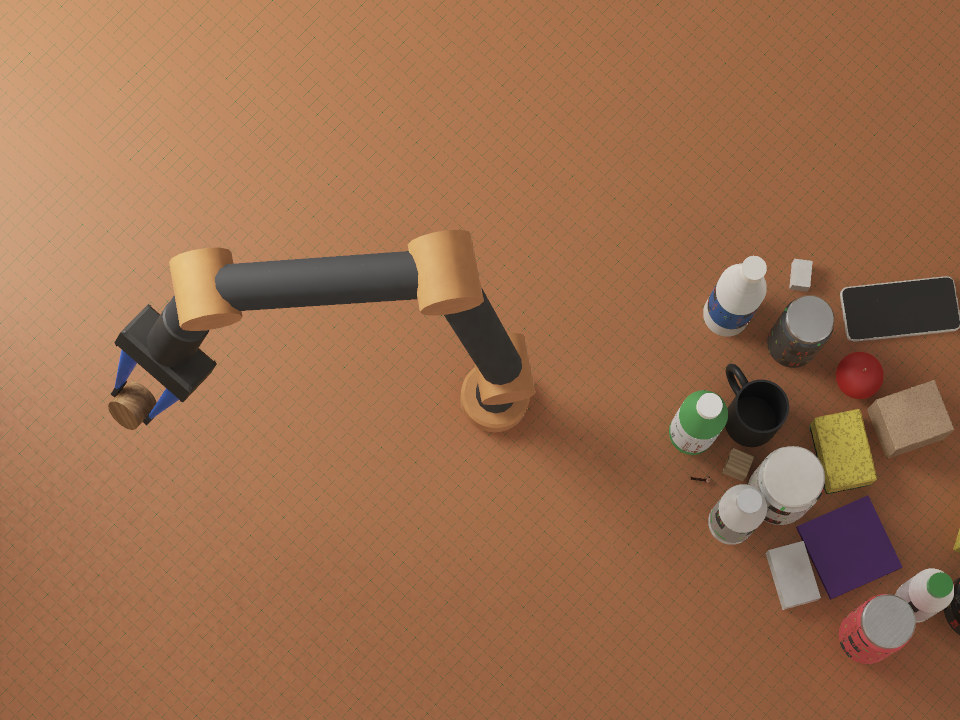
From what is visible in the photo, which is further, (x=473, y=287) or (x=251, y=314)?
(x=251, y=314)

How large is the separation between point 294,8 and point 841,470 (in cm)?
92.5

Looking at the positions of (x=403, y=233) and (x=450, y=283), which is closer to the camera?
(x=450, y=283)

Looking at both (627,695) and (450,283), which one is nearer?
(450,283)

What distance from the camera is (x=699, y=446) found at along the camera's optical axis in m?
3.49

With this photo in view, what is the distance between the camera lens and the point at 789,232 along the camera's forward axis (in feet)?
11.86

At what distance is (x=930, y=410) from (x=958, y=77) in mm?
469

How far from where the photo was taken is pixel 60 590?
136.05 inches

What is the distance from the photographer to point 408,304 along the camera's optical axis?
3563 mm

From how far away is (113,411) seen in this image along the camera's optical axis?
3.19m

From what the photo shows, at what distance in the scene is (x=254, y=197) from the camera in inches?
141.05

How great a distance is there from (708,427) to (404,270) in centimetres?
69.1

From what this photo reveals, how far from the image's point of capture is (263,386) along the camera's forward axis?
11.576ft

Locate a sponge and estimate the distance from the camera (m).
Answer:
(843, 451), 3.512 m

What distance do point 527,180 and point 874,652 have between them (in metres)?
0.75

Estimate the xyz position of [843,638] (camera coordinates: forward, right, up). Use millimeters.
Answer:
(3467, 450, -345)

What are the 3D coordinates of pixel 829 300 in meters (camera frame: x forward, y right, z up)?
(3.597, 0.449, 0.076)

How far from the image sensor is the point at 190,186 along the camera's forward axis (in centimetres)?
358.1
